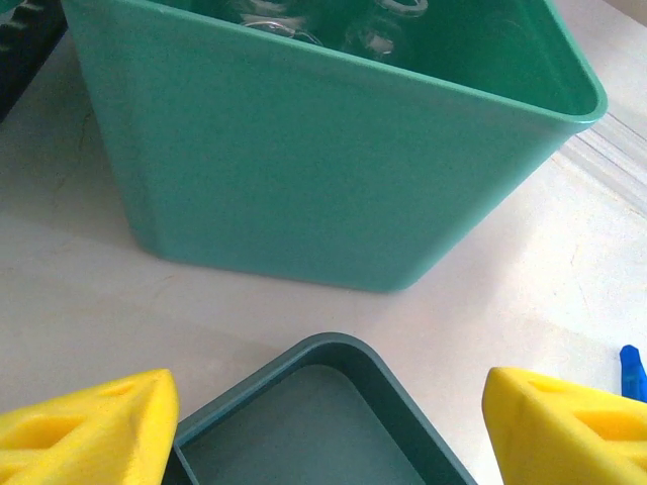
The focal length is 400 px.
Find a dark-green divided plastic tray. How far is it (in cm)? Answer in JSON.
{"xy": [325, 414], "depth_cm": 16.4}
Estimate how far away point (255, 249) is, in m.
0.168
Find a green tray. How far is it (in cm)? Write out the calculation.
Location: (275, 156)
Edge pixels: (106, 145), (559, 145)
Size in pixels = 559 − 106 = 453 px
Real size ≈ 13.8 cm
Depth = focal length × real size / size in pixels = 400 × 13.8 / 453 = 12.2 cm
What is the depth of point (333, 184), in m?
0.130
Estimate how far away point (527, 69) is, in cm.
15.1
